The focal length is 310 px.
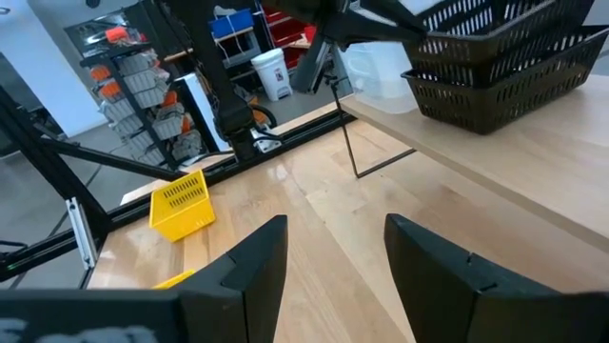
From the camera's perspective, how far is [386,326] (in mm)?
312

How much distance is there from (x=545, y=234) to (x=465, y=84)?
213mm

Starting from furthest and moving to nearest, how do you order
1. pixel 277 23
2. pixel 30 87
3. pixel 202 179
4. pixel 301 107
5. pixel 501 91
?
pixel 30 87, pixel 277 23, pixel 301 107, pixel 202 179, pixel 501 91

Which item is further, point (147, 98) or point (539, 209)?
point (147, 98)

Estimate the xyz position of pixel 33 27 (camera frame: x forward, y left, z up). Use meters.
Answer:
(4.242, 3.787, 2.032)

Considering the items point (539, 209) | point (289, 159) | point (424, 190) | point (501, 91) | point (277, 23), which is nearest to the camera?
point (539, 209)

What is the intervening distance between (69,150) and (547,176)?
2.401 feet

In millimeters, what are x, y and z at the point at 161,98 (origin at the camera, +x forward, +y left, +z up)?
(2455, 1160, 599)

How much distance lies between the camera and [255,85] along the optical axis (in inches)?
152.72

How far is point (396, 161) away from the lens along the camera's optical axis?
56.0cm

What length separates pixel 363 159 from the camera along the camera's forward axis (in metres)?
0.602

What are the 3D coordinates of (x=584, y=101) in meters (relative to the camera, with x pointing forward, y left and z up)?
(0.283, -0.260, 0.067)

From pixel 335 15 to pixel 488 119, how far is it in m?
0.165

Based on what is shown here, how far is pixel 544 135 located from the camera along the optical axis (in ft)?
0.849

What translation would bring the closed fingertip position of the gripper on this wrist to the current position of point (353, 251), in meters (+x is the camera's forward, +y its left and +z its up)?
(0.303, -0.054, -0.086)

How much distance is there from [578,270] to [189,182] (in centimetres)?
63.6

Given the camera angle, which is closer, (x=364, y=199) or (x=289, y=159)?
(x=364, y=199)

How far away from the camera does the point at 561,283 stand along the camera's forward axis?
29.3cm

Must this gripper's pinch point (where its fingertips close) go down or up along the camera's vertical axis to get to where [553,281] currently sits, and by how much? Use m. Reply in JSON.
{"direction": "down", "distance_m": 0.087}

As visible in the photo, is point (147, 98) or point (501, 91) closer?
point (501, 91)

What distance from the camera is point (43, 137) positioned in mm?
564

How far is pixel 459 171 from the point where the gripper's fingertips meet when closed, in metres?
0.206

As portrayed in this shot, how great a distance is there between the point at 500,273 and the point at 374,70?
0.339 meters

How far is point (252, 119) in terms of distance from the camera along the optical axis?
2.271ft

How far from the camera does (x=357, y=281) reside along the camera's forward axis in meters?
0.369

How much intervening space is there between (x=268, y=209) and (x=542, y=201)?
42.6 centimetres

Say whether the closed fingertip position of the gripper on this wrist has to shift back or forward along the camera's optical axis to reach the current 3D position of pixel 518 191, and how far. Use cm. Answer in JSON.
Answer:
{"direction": "forward", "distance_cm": 10.8}
